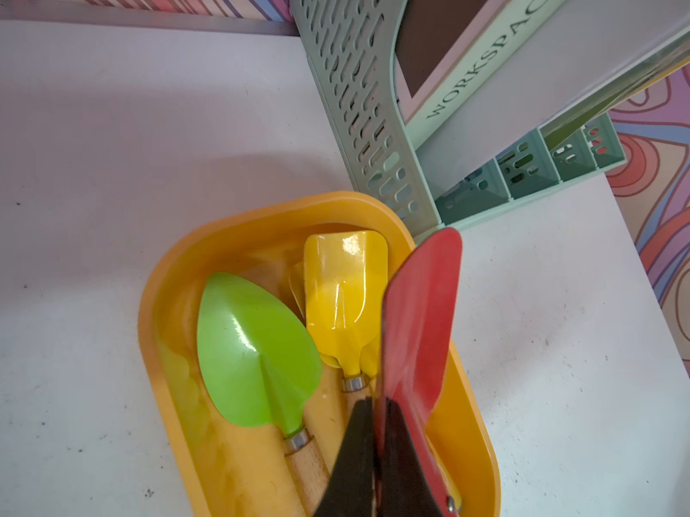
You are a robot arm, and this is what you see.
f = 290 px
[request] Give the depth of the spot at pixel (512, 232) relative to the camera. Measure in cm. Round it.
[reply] It's roughly 35 cm from the lens.
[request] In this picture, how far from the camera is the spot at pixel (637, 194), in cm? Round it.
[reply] I'd estimate 48 cm.
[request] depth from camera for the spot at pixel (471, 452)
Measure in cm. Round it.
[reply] Around 21 cm.
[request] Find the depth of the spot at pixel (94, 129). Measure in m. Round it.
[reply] Around 0.21 m.
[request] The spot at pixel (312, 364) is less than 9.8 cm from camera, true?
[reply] Nope.
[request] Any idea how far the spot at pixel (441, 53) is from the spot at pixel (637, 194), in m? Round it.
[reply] They're about 0.59 m apart.
